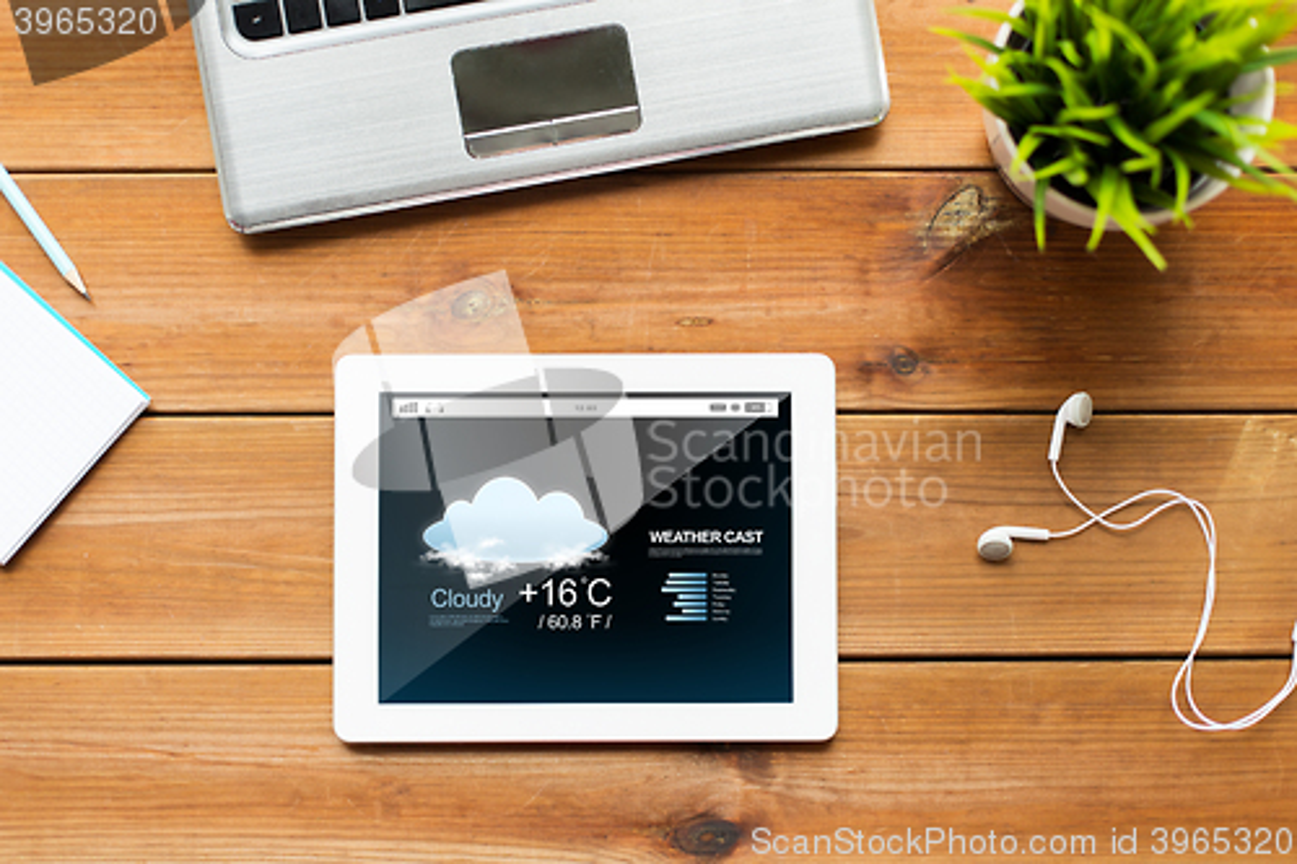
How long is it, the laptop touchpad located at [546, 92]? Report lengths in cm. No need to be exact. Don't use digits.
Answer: Eight centimetres.
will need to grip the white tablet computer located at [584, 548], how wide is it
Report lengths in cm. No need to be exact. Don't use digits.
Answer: Twenty-five centimetres.
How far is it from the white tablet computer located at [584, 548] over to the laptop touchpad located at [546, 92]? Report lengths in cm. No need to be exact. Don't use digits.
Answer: Twenty-two centimetres.
